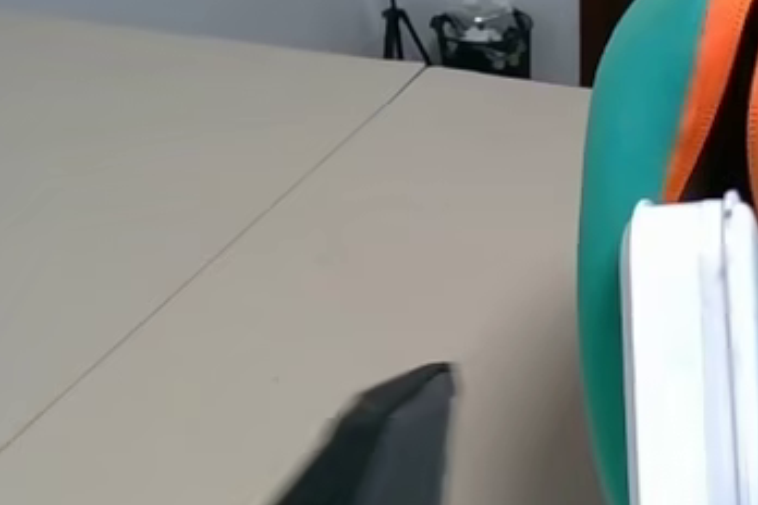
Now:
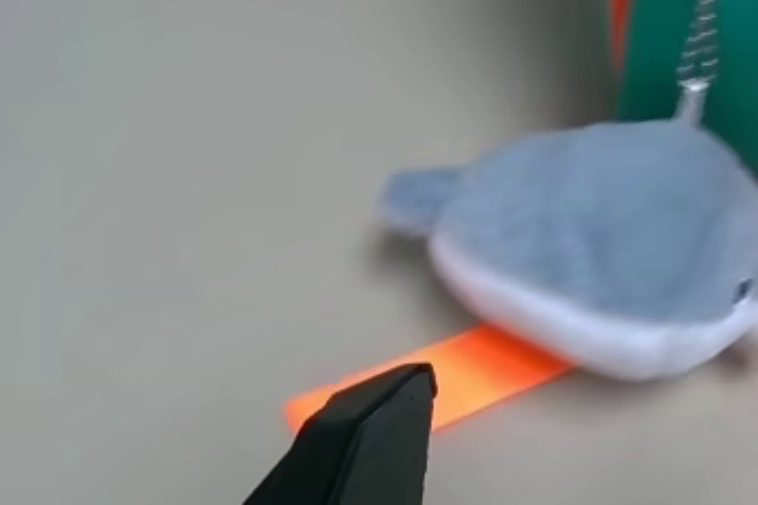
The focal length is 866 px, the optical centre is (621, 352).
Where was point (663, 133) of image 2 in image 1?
out of view
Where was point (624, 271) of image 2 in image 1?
out of view
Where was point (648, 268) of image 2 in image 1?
out of view
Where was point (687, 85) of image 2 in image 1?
out of view
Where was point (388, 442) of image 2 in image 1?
on the gripper
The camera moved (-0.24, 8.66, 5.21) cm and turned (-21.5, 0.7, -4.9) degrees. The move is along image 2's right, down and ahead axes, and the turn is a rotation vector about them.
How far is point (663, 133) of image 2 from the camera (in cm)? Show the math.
Match in image 1: out of view, so can't triangulate
Depth by eye ~ 21.8 cm
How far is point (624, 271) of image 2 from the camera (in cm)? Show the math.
Match in image 1: out of view, so can't triangulate
Depth by eye ~ 20.8 cm
